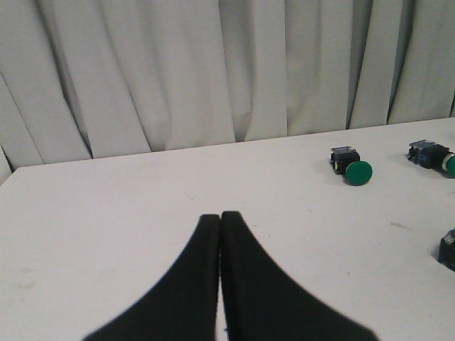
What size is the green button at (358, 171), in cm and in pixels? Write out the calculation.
Real size ≈ 3.5 cm
Edge pixels: (358, 161), (358, 185)
Size in the image = 185 - 161 = 24 px
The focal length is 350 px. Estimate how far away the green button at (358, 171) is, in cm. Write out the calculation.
Depth = focal length · real size / size in the image = 350 · 3.5 / 24 = 51.0 cm
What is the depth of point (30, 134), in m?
0.634
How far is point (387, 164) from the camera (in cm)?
56.3
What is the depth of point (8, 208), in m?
0.542
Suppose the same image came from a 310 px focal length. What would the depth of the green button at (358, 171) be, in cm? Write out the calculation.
Depth = focal length · real size / size in the image = 310 · 3.5 / 24 = 45.2 cm
